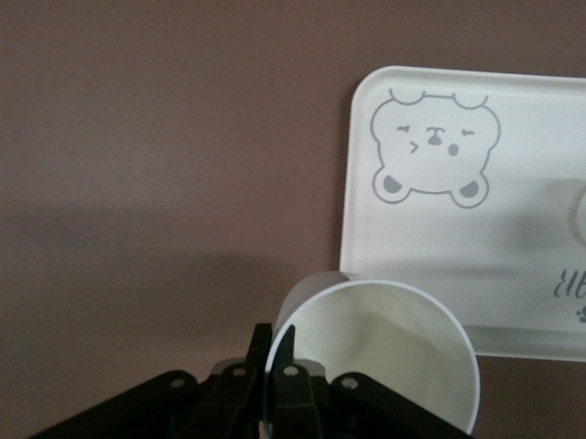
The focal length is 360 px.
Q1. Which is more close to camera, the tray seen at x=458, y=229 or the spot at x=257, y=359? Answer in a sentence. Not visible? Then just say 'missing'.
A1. Between the tray seen at x=458, y=229 and the spot at x=257, y=359, the one more in the foreground is the spot at x=257, y=359.

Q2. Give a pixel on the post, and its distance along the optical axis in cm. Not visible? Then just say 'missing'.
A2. missing

